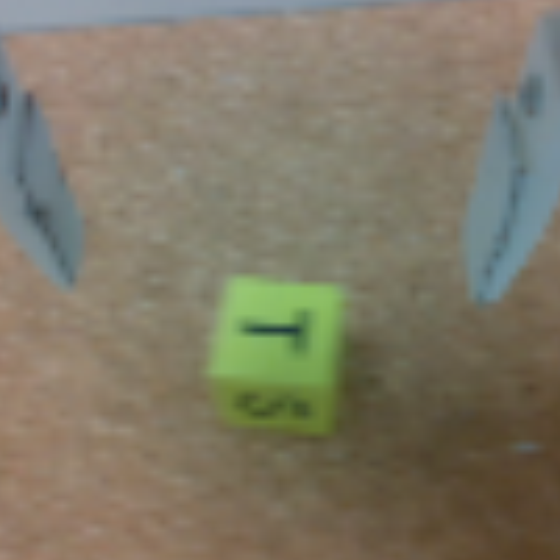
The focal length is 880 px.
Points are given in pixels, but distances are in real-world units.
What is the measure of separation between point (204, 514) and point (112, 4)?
22.5 centimetres

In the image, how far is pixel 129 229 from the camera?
325mm

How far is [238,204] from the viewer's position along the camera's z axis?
1.075 ft

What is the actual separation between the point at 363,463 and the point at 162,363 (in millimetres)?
74

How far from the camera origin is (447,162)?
33.2 cm

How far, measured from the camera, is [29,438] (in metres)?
0.283

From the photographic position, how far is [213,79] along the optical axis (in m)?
0.364

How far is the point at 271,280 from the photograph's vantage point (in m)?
0.309

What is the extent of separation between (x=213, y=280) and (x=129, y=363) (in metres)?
0.041

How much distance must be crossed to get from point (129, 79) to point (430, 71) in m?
0.125

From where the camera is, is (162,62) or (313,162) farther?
(162,62)

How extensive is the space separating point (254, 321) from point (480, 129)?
0.446 feet

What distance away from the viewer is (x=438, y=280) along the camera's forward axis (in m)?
0.304

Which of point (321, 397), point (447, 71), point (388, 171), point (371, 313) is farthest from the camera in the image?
point (447, 71)

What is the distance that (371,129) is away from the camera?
343mm

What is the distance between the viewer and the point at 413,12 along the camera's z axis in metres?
0.378

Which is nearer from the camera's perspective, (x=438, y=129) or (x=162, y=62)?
(x=438, y=129)

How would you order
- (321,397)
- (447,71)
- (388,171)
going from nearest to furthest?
(321,397) → (388,171) → (447,71)

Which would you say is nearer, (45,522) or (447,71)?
(45,522)

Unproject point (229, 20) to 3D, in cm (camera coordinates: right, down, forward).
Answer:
(-2.2, -11.3, 38.2)

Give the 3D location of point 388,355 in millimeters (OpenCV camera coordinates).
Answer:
(36, 25, 290)

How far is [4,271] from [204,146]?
3.50 inches

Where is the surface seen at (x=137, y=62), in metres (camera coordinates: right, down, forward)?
(-0.060, -0.092, 0.372)
